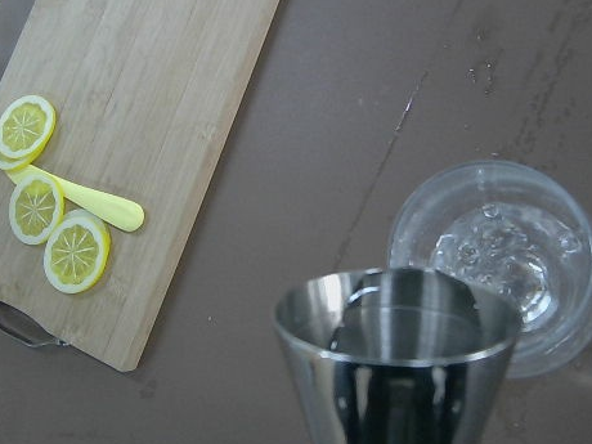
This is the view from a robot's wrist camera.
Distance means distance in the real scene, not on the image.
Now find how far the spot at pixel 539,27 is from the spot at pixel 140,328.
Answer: 34.7 centimetres.
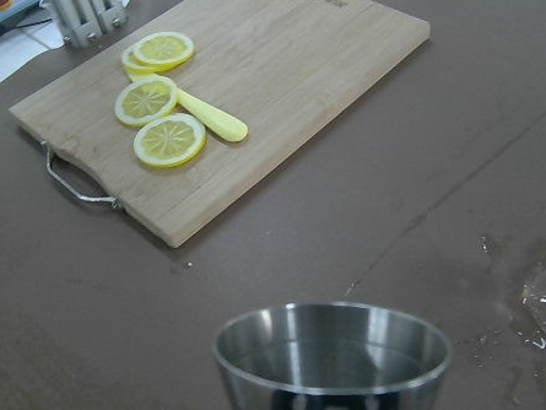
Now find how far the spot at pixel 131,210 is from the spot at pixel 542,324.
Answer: 30.0 centimetres.
